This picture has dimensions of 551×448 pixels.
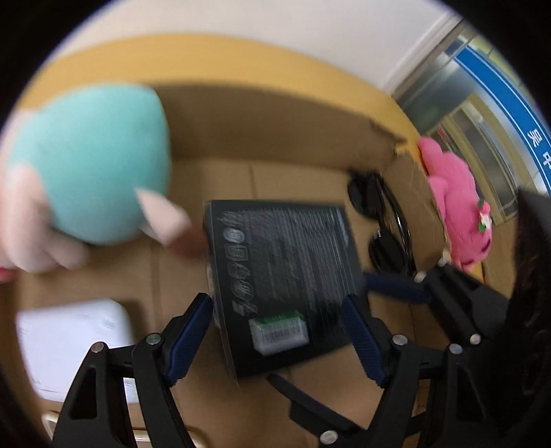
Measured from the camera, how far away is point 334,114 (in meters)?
0.17

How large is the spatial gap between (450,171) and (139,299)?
50.6cm

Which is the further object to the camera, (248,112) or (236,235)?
(248,112)

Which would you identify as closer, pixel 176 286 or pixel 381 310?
pixel 176 286

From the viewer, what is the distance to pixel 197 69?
235mm

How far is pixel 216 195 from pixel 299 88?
28.9cm

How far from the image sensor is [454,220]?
0.858ft

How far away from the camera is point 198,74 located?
230 millimetres

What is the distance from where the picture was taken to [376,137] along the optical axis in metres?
0.21

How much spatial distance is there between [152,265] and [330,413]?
0.453 feet

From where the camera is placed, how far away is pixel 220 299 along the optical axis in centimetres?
9.6

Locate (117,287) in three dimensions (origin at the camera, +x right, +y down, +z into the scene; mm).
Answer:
(-110, 34, 112)

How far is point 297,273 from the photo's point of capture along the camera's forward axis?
116 mm

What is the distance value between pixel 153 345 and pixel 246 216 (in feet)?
0.26

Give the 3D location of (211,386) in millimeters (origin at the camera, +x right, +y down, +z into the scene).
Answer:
(-45, 101, 113)

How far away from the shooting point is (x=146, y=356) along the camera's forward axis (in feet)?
0.19

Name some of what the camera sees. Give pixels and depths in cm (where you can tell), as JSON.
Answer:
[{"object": "white flat case", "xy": [69, 345]}, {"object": "teal-and-pink plush", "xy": [93, 165]}, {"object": "pink plush", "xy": [458, 214], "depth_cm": 25.4}, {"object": "open cardboard box", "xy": [276, 128], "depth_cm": 17.1}, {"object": "flat black box", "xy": [286, 272], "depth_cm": 11.3}, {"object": "yellow table", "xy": [103, 62]}]
